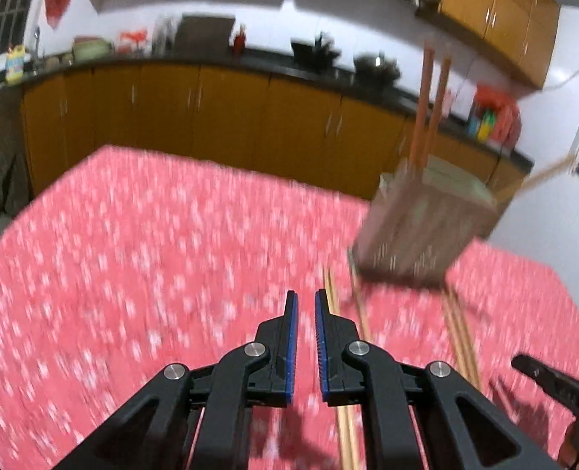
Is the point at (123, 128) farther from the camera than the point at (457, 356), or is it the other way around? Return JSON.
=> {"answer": "point at (123, 128)"}
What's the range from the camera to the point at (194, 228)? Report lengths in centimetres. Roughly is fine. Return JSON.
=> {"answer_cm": 30}
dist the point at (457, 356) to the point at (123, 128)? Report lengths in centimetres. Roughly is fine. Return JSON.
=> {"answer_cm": 178}
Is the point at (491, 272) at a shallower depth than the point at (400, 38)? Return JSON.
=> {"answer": true}
